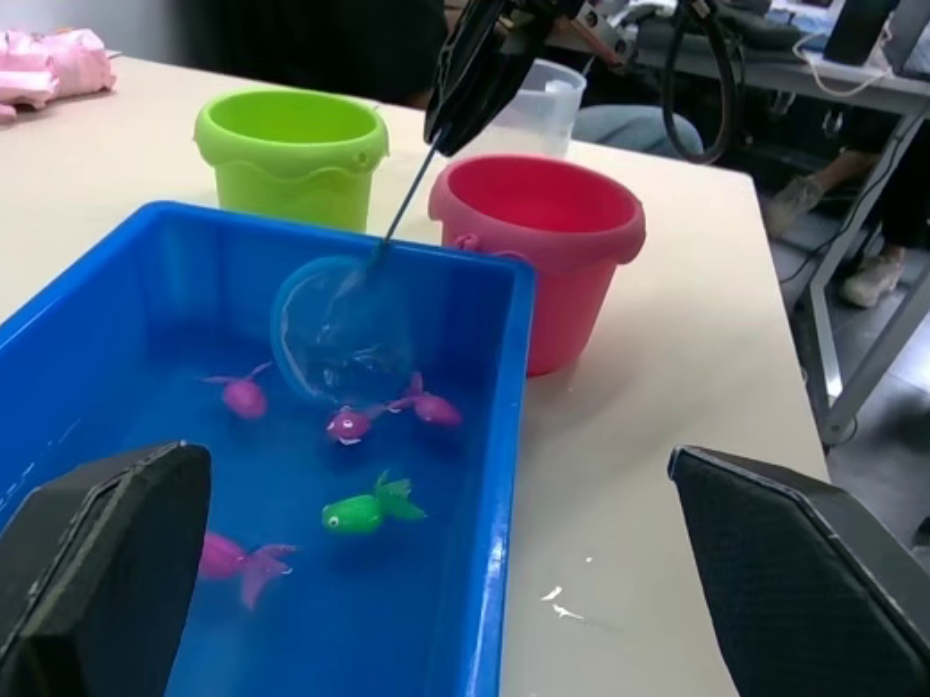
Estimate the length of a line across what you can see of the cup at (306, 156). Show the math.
Real size ~ 10.6 cm
Edge pixels: (195, 138), (375, 168)
Size in pixels = sqrt((375 - 195)**2 + (168 - 138)**2) = 182 px
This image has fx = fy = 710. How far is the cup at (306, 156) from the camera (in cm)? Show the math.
Depth = focal length * real size / size in pixels = 710 * 10.6 / 182 = 41.4 cm
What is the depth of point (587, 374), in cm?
40.3
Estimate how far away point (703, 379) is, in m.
0.417
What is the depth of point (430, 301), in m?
0.332
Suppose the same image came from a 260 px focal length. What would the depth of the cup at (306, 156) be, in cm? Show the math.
Depth = focal length * real size / size in pixels = 260 * 10.6 / 182 = 15.1 cm
